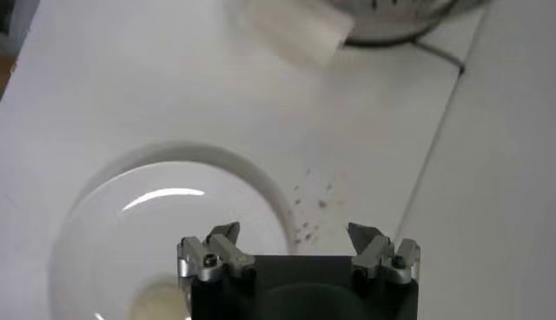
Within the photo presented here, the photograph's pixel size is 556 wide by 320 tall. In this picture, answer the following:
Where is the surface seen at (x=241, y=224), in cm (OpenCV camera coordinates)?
(-5.9, 9.5, 42.5)

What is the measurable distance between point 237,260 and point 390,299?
3.09 inches

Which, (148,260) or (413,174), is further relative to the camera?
(413,174)

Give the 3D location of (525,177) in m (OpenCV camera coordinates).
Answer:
(0.291, 0.020, 0.336)

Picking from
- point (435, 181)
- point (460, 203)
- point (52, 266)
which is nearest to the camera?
point (52, 266)

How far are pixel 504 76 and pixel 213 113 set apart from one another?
427mm

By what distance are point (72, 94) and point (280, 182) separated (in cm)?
30.2

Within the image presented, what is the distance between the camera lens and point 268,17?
221mm

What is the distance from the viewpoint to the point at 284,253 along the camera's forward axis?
1.404 feet

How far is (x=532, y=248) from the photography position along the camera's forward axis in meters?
0.30

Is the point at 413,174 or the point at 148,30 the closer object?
the point at 148,30

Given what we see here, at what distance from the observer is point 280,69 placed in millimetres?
420

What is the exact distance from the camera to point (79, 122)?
1.211ft

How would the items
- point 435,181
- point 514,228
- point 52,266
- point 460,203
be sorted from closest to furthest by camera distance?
point 514,228 < point 52,266 < point 460,203 < point 435,181

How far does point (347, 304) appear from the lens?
0.13 metres

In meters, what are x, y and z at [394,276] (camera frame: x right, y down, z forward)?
(0.059, 0.060, 0.147)

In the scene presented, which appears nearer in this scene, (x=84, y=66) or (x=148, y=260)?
(x=84, y=66)

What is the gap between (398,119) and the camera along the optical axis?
1.548 ft

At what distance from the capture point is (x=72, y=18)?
0.36 metres

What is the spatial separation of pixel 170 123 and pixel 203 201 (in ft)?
0.39

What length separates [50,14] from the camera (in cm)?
35.0

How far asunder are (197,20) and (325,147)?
0.26m

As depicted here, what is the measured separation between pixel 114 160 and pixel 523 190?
515mm
